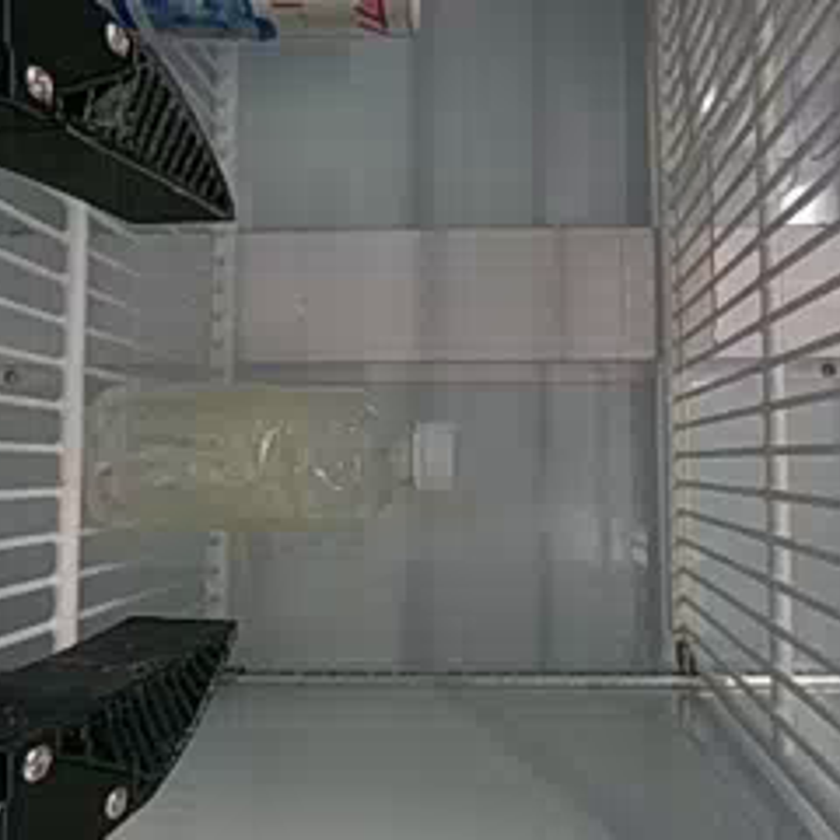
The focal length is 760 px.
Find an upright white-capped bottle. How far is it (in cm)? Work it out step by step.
Pixel: (271, 460)
Edge pixels: (89, 458), (453, 458)
Apparent size = 453 − 89 = 364 px
True size ≈ 14.7 cm
Distance from the camera = focal length × true size ÷ apparent size = 760 × 14.7 ÷ 364 = 30.7 cm
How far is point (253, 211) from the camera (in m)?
0.50
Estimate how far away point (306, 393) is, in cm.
32.0
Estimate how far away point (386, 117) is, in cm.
50.1
